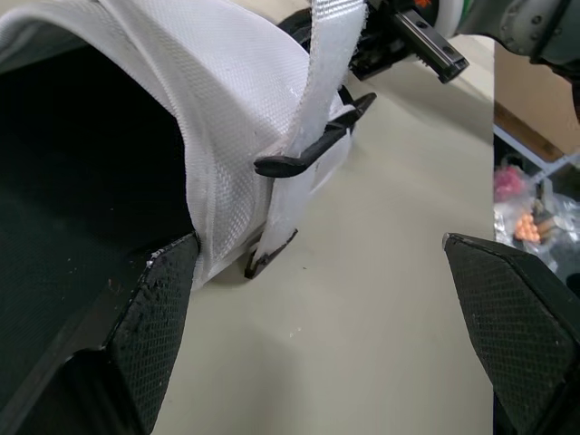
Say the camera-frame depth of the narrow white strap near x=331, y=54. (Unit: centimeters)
7.6 centimeters
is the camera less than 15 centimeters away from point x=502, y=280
yes
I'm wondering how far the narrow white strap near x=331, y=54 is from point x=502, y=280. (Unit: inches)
2.3 inches
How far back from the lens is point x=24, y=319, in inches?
3.7 inches
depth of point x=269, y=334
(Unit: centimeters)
13.1 centimeters
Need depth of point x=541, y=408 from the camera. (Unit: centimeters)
6.2 centimeters
